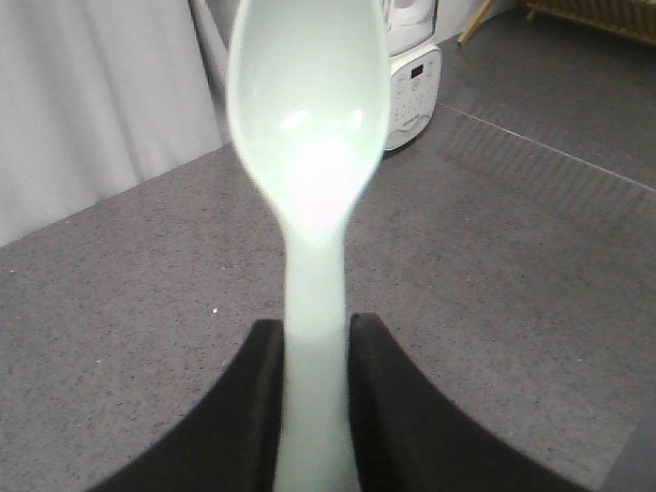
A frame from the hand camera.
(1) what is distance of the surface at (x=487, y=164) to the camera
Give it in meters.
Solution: Approx. 0.794 m
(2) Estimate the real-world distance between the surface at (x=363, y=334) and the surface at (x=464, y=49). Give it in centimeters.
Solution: Approx. 112.5 cm
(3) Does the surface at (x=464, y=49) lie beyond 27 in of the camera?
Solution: Yes
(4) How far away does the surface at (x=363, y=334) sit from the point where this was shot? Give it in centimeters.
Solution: Approx. 10.4 cm
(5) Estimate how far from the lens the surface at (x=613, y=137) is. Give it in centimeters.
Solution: Approx. 85.0 cm
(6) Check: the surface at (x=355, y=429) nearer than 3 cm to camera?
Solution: No
